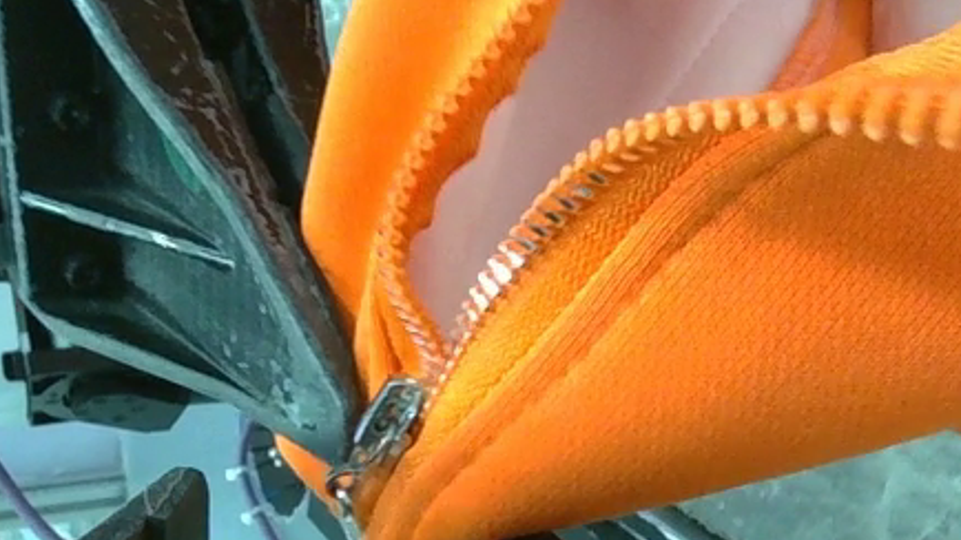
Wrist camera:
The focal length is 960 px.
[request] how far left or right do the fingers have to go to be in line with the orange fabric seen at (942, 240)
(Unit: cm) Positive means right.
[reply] +6.1
